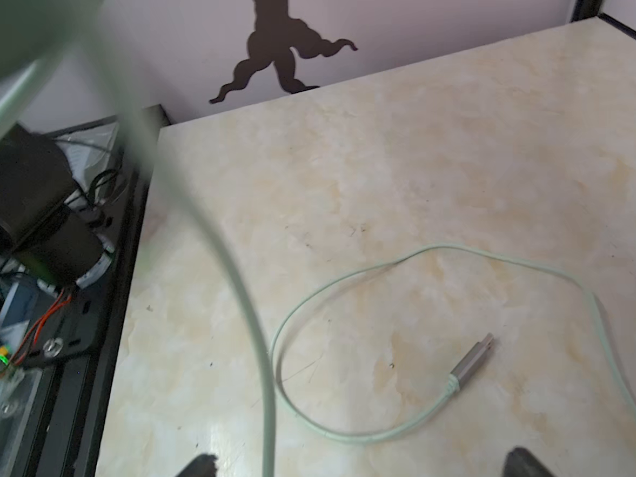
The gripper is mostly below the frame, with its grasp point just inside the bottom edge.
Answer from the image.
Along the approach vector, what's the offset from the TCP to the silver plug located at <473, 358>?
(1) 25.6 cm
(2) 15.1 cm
2
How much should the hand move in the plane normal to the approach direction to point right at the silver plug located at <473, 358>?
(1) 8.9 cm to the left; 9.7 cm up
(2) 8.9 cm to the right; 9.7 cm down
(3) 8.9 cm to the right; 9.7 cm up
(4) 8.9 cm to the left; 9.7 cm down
2
